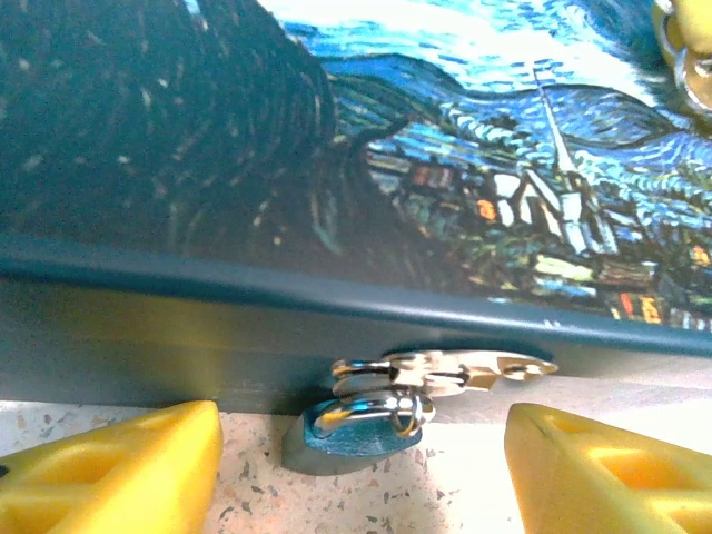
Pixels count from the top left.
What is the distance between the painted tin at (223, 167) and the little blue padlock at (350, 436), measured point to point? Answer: 5.4 centimetres.
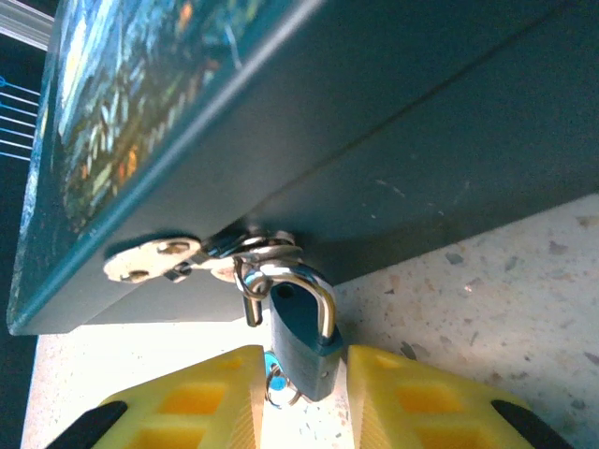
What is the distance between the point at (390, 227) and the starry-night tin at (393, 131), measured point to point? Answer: 3.1 centimetres.
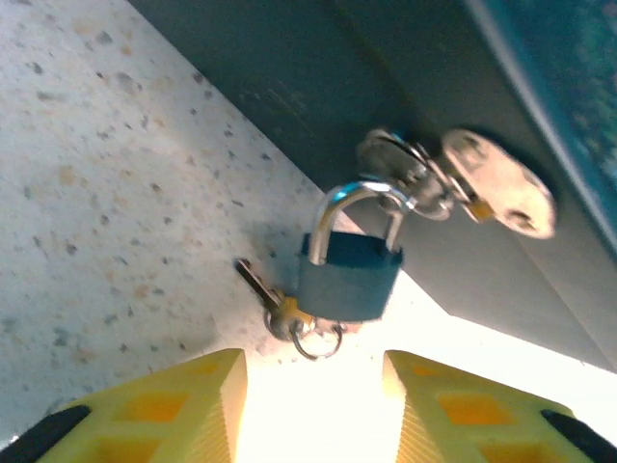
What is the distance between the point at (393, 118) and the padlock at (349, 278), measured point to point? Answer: 3.7 centimetres.
